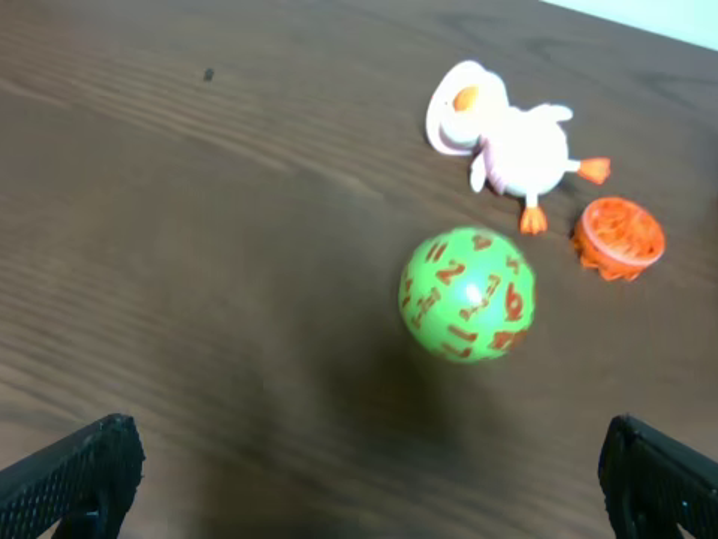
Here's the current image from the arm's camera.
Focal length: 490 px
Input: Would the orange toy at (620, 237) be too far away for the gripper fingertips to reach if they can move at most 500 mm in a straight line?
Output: Nope
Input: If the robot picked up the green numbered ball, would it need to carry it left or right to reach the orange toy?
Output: Right
